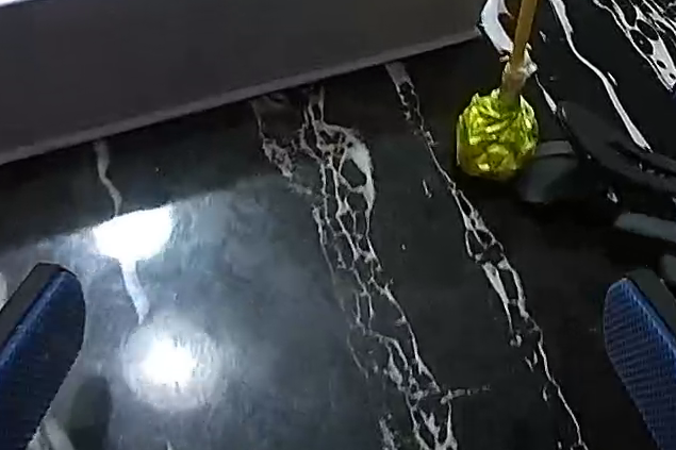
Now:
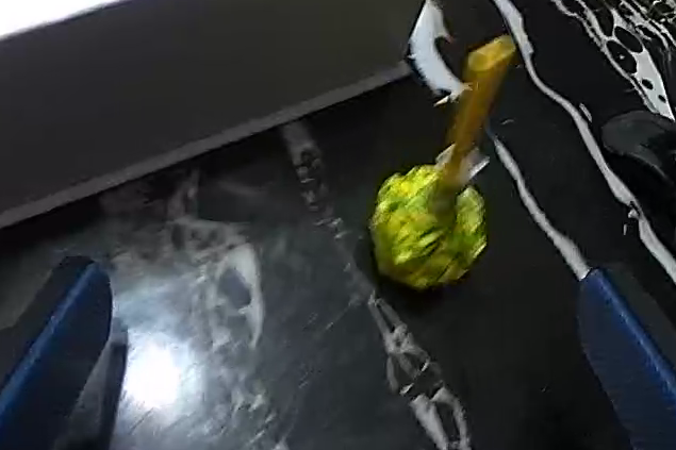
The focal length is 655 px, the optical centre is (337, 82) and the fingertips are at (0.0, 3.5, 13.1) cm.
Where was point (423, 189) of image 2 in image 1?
[490, 97]
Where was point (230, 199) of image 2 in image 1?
[349, 111]
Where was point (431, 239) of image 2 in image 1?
[495, 129]
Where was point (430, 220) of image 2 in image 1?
[494, 115]
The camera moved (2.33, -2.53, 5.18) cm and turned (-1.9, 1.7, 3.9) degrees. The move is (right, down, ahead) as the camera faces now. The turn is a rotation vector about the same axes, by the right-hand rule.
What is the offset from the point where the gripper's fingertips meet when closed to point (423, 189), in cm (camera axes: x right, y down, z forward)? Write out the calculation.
In image 1: (490, 97)
Lens distortion: small
Without the rotation = (490, 97) rotated by (1.9, -1.7, -3.9) degrees = (470, 66)
Shift in y = 66 - 189 = -123 px
Pixels from centre = 66 - 82 = -16 px
Depth = (focal length * move down - pixels from centre * move ahead) / shift = (655 * (-2.53) - (-16) * 5.18) / (-123) = (-1657.15 - (-82.88)) / (-123) = -1574.27 / (-123) = 12.8 cm
Right of the camera = (x - centre x) * depth / focal length = (423 - 337) * 12.8 / 655 = 1.7 cm
Down from the camera = (y - centre y) * depth / focal length = (189 - 82) * 12.8 / 655 = 2.1 cm
From the fingertips = (right, down, depth) - fingertips = (1.7, 2.1, 12.8) - (0.0, 3.5, 13.1) = (1.7, -1.4, -0.3) cm
Between the fingers? maybe
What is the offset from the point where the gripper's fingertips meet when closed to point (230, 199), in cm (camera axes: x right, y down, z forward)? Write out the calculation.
In image 1: (349, 111)
Lens distortion: small
Without the rotation = (349, 111) rotated by (1.9, -1.7, -3.9) degrees = (331, 89)
Shift in y = 89 - 199 = -110 px
Pixels from centre = 89 - 82 = 7 px
Depth = (focal length * move down - pixels from centre * move ahead) / shift = (655 * (-2.53) - 7 * 5.18) / (-110) = (-1657.15 - 36.26) / (-110) = -1693.41 / (-110) = 15.4 cm
Right of the camera = (x - centre x) * depth / focal length = (230 - 337) * 15.4 / 655 = -2.5 cm
Down from the camera = (y - centre y) * depth / focal length = (199 - 82) * 15.4 / 655 = 2.8 cm
From the fingertips = (right, down, depth) - fingertips = (-2.5, 2.8, 15.4) - (0.0, 3.5, 13.1) = (-2.5, -0.7, 2.3) cm
Between the fingers? no
